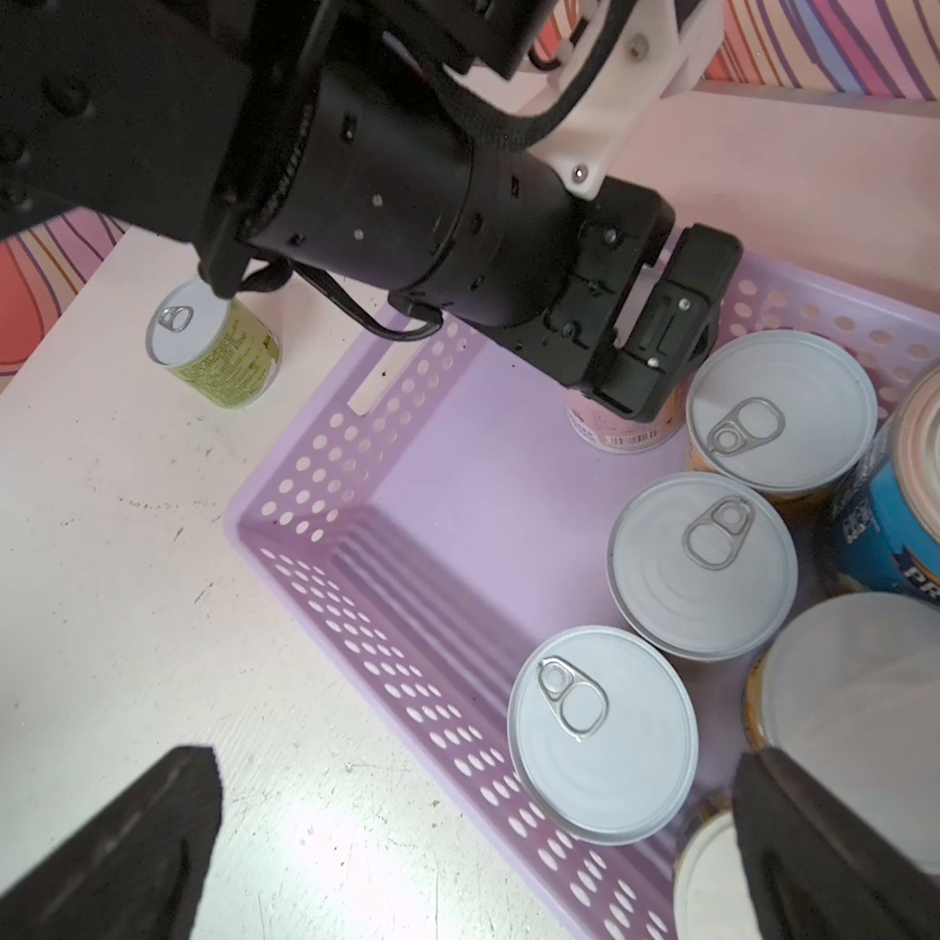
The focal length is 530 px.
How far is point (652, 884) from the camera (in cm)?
24.1
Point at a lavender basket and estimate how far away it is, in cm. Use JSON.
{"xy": [423, 514], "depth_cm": 35.0}
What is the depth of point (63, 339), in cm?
55.4
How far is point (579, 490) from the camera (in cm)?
32.3
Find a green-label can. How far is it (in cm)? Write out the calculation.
Location: (211, 342)
Edge pixels: (187, 382), (242, 304)
Apparent size = sqrt((242 - 187)**2 + (382 - 304)**2) = 95 px
Actual size ~ 6.8 cm
Depth = focal length * actual size / apparent size = 530 * 6.8 / 95 = 37.9 cm
